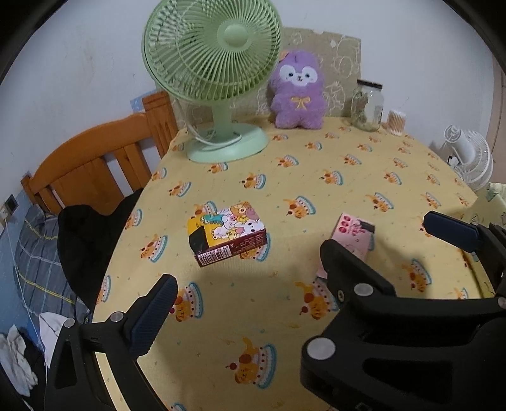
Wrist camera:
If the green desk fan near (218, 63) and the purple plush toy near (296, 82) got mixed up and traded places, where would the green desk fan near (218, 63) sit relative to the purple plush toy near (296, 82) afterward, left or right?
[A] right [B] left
[A]
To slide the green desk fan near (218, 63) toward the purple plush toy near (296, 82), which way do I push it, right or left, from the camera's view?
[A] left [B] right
[B]
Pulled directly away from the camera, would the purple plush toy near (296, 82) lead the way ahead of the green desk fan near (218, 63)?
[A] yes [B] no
[A]
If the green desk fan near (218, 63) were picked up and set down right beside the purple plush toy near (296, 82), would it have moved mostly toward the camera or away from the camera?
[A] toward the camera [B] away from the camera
[B]
